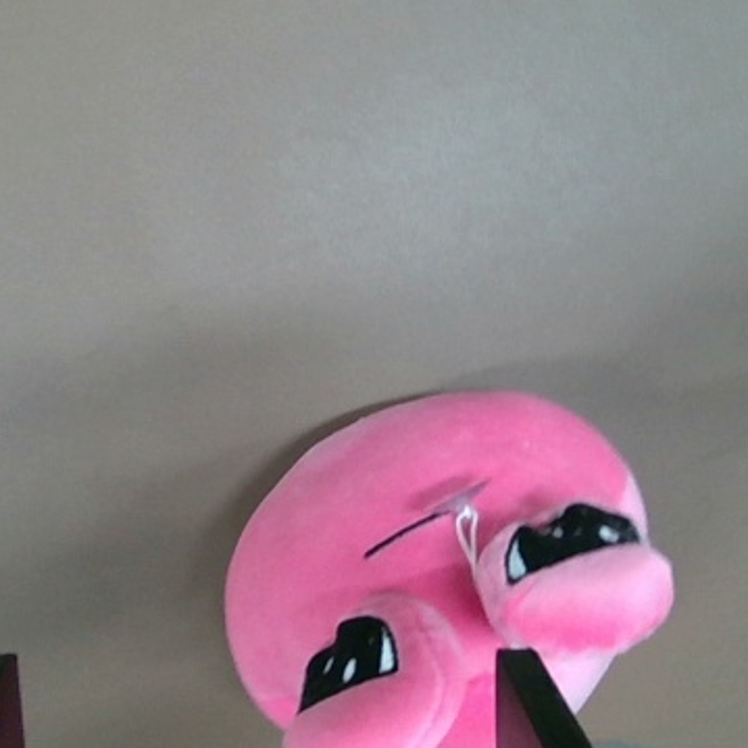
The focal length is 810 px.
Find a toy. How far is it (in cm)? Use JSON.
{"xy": [459, 526], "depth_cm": 27.3}
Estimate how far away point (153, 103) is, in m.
0.388
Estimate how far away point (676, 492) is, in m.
0.410
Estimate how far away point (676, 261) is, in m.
0.393
